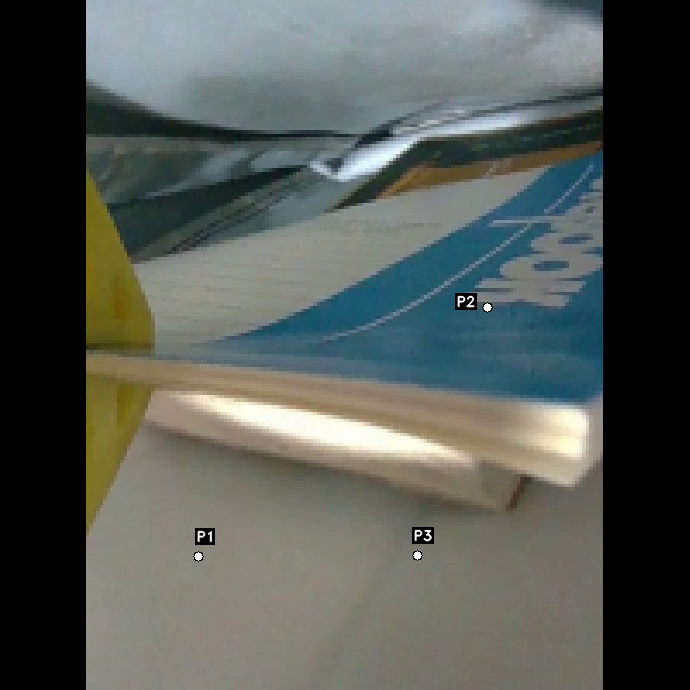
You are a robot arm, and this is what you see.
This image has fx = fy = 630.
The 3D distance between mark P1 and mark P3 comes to 6.2 centimeters.
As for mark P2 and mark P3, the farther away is mark P3.
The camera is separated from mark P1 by 17.4 centimeters.
